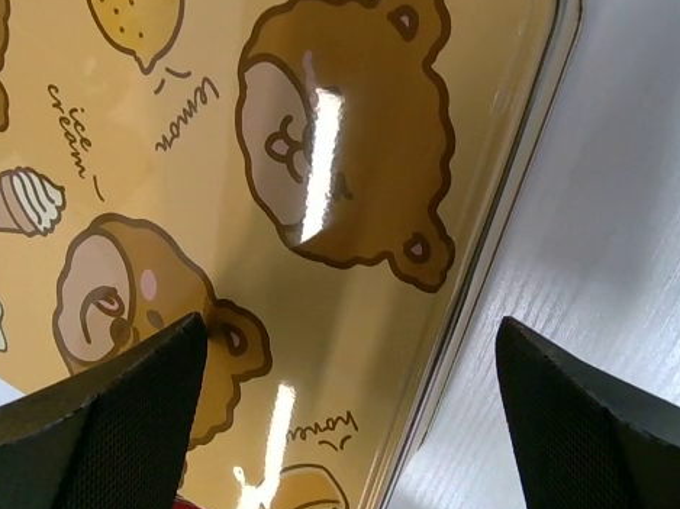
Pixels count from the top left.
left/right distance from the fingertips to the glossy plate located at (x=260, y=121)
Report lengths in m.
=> 0.019 meters left, roughly.
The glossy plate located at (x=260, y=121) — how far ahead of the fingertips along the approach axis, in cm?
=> About 1.9 centimeters, forward only.
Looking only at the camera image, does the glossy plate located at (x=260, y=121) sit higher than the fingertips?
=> Yes.
